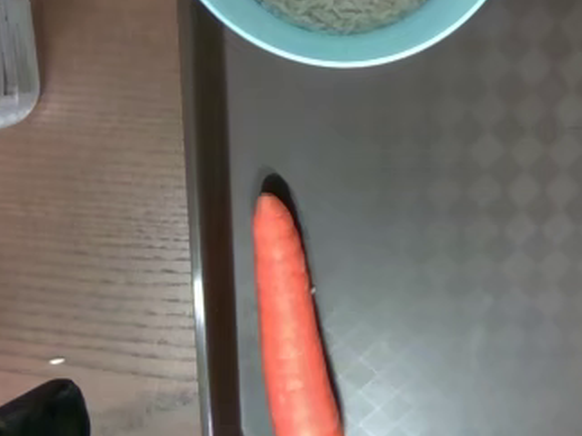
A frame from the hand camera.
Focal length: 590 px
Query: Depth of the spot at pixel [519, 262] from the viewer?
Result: 10.0 inches
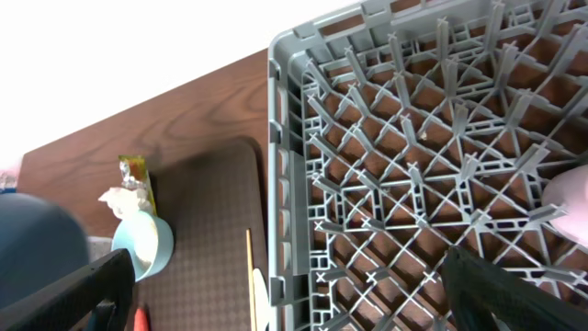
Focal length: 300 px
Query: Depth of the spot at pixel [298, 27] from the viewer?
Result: 16.1 inches
